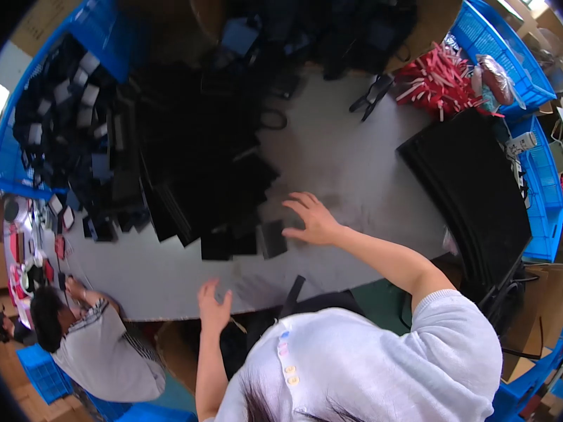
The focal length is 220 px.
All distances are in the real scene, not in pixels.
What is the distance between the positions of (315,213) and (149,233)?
0.538m

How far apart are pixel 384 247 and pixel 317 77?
588 mm

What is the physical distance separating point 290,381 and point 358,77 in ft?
2.698

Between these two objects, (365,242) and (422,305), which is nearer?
(422,305)

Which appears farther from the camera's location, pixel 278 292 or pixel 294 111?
pixel 294 111

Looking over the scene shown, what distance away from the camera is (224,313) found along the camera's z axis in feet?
1.386

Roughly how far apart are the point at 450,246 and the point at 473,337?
55.7 centimetres

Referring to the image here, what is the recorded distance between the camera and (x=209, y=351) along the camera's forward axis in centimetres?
36.5

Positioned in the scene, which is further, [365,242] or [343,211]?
[343,211]

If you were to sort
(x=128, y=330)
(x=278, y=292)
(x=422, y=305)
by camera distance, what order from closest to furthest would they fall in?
(x=422, y=305) → (x=278, y=292) → (x=128, y=330)

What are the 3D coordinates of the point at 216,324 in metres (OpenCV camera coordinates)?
(-0.140, 0.237, 0.401)

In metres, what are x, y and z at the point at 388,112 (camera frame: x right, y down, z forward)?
(0.355, -0.339, 0.620)

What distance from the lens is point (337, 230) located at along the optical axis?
17.13 inches

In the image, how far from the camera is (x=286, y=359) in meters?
0.236

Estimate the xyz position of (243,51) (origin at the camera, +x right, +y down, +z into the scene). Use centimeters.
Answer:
(-11.7, -46.2, 50.0)

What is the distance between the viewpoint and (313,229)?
1.480 ft

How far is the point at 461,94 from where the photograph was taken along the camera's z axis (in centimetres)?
48.0

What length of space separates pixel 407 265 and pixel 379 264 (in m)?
0.055

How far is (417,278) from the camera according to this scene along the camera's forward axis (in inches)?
12.52

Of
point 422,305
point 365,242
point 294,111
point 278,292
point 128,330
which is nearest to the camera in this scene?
point 422,305

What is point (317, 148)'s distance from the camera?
0.635 metres

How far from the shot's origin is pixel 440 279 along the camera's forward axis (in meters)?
0.300

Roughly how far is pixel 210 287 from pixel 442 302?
0.459m
